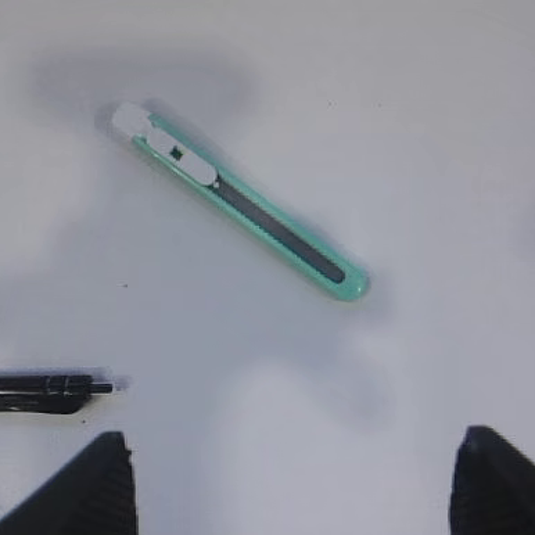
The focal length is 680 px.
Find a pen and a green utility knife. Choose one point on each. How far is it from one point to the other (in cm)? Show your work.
Pen: at (36, 394), depth ≈ 27.7 cm
Green utility knife: at (150, 132), depth ≈ 28.4 cm
Gap in the image plane ≈ 11.7 cm
Depth gap = 28.4 − 27.7 = 0.7 cm
Straight-line distance = √(gap in the image plane² + depth gap²) = √(11.7² + 0.7²) = 11.7 cm
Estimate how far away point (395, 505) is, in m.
0.29
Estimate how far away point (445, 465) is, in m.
0.29
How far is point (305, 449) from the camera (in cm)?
28.7
